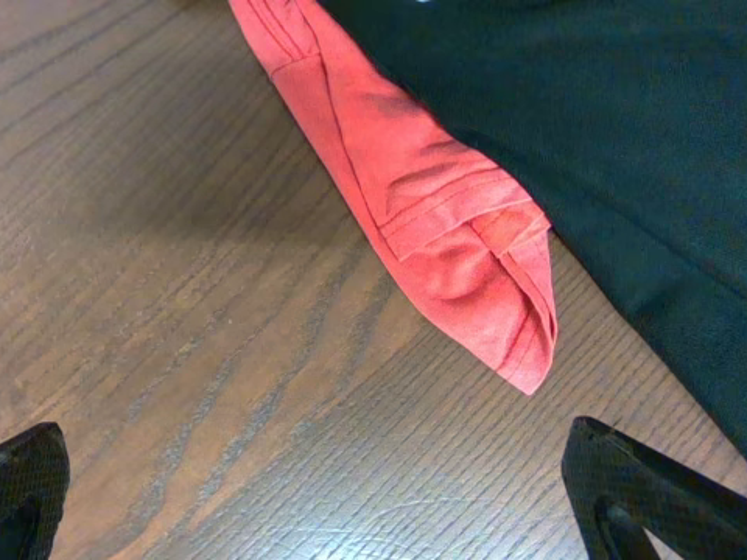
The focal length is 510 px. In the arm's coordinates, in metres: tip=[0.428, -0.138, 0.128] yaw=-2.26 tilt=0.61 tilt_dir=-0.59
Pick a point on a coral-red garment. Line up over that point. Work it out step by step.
Coral-red garment: pixel (448, 217)
Spot straight below the gripper: (334, 407)
Gap right in the picture ≈ 0.050 m
Gap up in the picture ≈ 0.081 m
Picture right, in the arm's axes = (cos(yaw), sin(yaw)) = (cos(-2.26), sin(-2.26)) = (-0.636, -0.772)
Picture up, in the arm's axes = (-sin(yaw), cos(yaw)) = (0.772, -0.636)
Move = gap right × picture right + gap up × picture up = 0.050 × (-0.636, -0.772) + 0.081 × (0.772, -0.636) = (0.031, -0.090) m
Target = tip + move = (0.428, -0.138) + (0.031, -0.090) = (0.459, -0.228) m
Distance to move = √(0.031² + (-0.090)²) = 0.095 m
Lined up to begin with (within 0.02 m)? 0.095 ≥ 0.02, so no
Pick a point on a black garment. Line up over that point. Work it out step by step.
Black garment: pixel (635, 100)
Spot straight below the gripper: (334, 407)
Gap right in the picture ≈ 0.138 m
Gap up in the picture ≈ 0.137 m
Picture right, in the arm's axes = (cos(yaw), sin(yaw)) = (cos(-2.26), sin(-2.26)) = (-0.636, -0.772)
Picture up, in the arm's axes = (-sin(yaw), cos(yaw)) = (0.772, -0.636)
Move = gap right × picture right + gap up × picture up = 0.138 × (-0.636, -0.772) + 0.137 × (0.772, -0.636) = (0.018, -0.194) m
Target = tip + move = (0.428, -0.138) + (0.018, -0.194) = (0.446, -0.332) m
Distance to move = √(0.018² + (-0.194)²) = 0.195 m
Lined up to begin with (within 0.02 m)? 0.195 ≥ 0.02, so no
